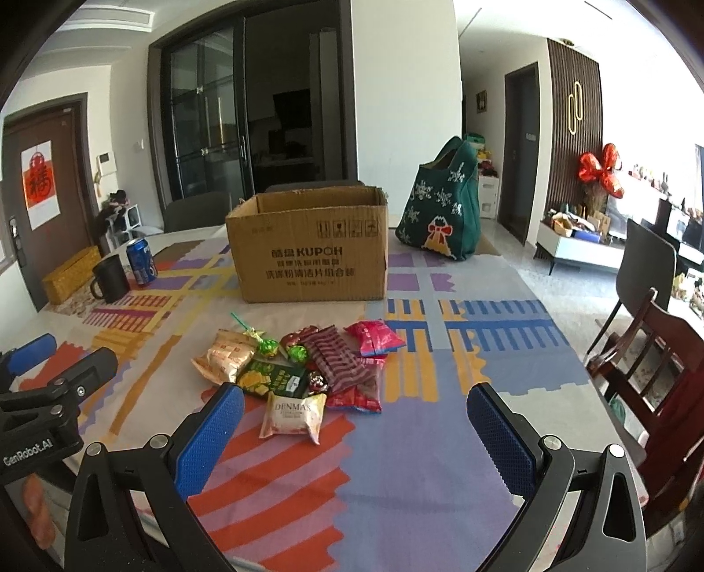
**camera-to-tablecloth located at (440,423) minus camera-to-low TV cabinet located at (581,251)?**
Looks like -60.0 inches.

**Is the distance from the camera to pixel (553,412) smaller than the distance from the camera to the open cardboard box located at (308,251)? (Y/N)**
Y

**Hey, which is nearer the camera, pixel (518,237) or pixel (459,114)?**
Pixel (459,114), by the look of it.

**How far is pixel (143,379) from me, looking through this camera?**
11.0 inches from the camera.

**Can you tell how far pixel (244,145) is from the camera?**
Estimated at 57.5 inches.

